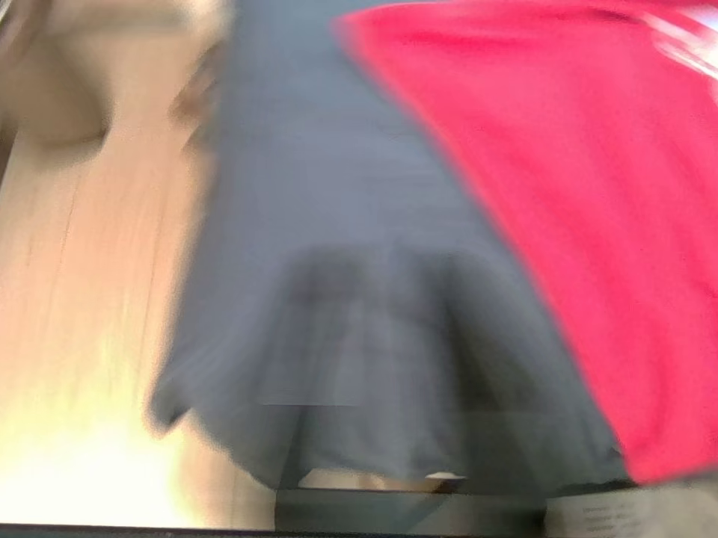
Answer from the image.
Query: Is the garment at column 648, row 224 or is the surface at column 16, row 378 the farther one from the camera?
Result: The surface at column 16, row 378
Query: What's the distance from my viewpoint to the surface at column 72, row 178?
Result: 103.7 cm
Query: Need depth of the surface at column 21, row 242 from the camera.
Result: 98.7 cm
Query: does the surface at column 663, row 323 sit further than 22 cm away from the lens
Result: Yes
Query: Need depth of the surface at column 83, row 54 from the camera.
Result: 115.4 cm
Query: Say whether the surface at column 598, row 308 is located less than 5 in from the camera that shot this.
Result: No
